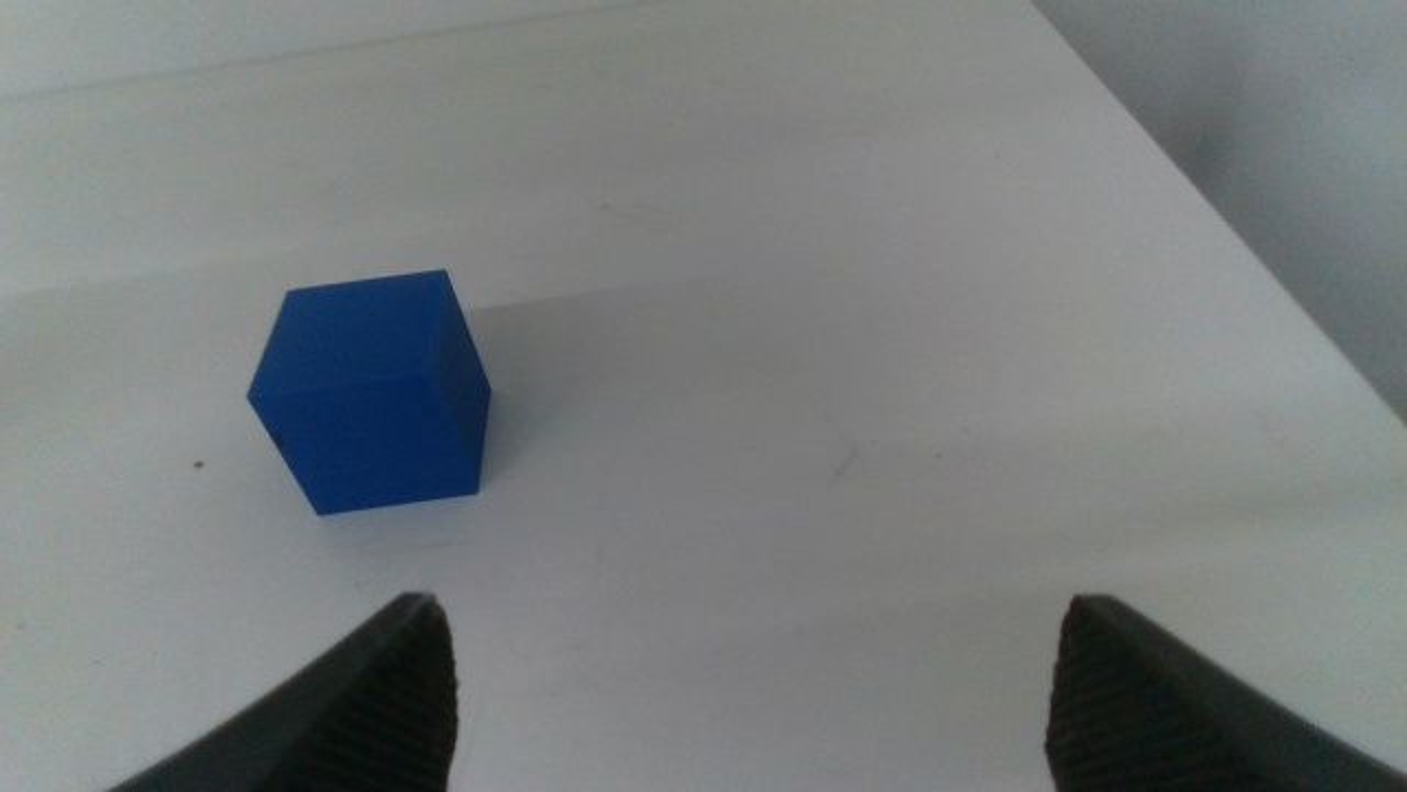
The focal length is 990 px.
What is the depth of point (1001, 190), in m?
0.408
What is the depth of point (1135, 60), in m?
0.624
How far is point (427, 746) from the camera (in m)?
0.107
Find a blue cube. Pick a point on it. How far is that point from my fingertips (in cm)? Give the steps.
Where the fingertips would meet: pixel (759, 659), depth ≈ 11.9 cm
Blue cube: pixel (368, 392), depth ≈ 27.7 cm
Forward = object depth − fingertip depth = 27.7 − 11.9 = 15.8 cm
Right of the fingertips ≈ -10.0 cm
Down from the fingertips ≈ -3.2 cm
Straight-line distance = √(forward² + right² + down²) = √(15.8² + (-10.0)² + (-3.2)²) = 19.0 cm
